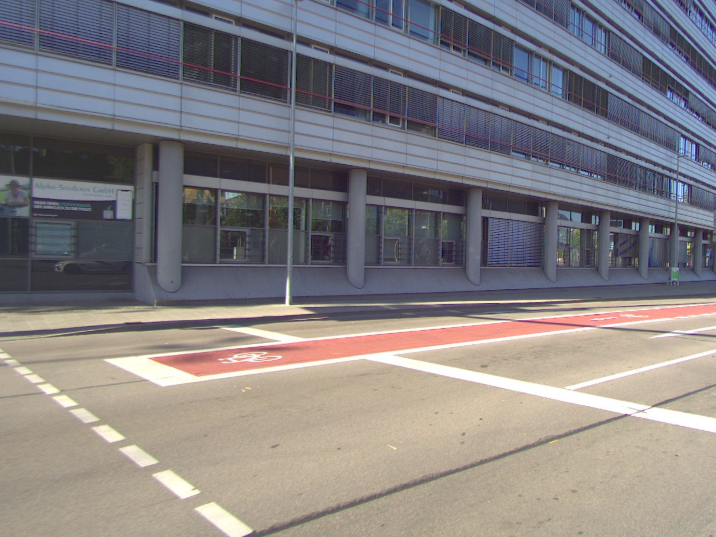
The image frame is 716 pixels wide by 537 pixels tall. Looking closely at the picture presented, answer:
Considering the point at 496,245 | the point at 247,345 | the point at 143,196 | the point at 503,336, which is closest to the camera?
the point at 247,345

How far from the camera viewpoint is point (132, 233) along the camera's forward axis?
1532cm

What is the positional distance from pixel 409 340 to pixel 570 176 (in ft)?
60.5

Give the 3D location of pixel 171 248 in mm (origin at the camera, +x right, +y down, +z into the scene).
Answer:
(-4951, -533, 14288)

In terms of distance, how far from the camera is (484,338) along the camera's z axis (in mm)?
9877

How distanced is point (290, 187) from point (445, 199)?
811 cm

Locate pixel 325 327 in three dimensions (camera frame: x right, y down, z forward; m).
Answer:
(-0.68, 1.23, 11.31)

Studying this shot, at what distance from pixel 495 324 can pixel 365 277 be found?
270 inches

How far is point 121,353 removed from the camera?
27.3ft

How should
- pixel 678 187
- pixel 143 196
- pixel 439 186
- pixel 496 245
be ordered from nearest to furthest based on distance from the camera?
pixel 143 196 < pixel 439 186 < pixel 496 245 < pixel 678 187

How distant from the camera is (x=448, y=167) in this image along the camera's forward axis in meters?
19.1

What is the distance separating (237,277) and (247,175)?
3.03m

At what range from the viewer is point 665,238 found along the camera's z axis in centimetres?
3573

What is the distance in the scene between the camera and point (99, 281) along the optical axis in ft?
49.3

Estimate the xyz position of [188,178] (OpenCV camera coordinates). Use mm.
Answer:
(-4768, -2468, 15088)

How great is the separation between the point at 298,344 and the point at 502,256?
16.0 metres

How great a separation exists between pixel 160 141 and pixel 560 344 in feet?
36.9

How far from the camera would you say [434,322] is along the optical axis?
40.8ft

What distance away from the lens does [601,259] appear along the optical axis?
1122 inches

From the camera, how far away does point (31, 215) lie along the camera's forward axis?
562 inches

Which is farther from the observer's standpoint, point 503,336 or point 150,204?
point 150,204

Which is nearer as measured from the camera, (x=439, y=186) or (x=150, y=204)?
(x=150, y=204)

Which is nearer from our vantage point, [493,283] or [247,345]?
[247,345]
